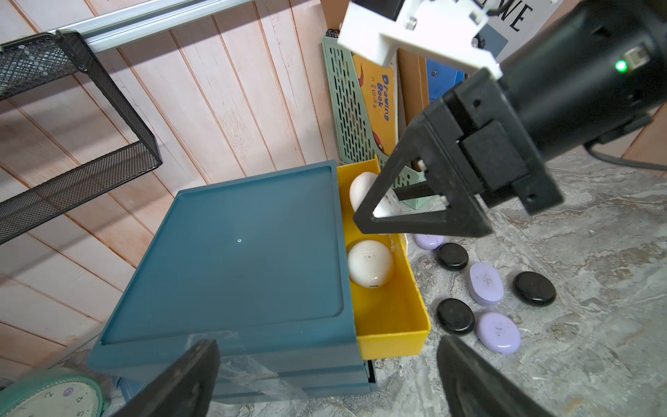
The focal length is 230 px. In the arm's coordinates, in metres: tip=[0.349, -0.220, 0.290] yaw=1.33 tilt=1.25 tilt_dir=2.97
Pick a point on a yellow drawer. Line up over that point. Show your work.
Yellow drawer: at (385, 339)
Spot straight below the gripper: (347, 378)
Error right in the image: about 0.025 m
Error up in the image: about 0.025 m
Image right, in the arm's axes = (cos(yaw), sin(yaw)) = (cos(1.33), sin(1.33)) = (0.238, 0.971)
Image up, in the arm's axes = (-sin(yaw), cos(yaw)) = (-0.971, 0.238)
Move = error right * image right + error up * image up = 0.025 * (0.238, 0.971) + 0.025 * (-0.971, 0.238) = (-0.018, 0.030) m
Target = tip + move = (0.349, -0.220) + (-0.018, 0.030) = (0.331, -0.190) m
Length of the move = sqrt((-0.018)^2 + 0.030^2) = 0.035 m
Lined up before moving (within 0.02 m)? 0.035 >= 0.02, so no
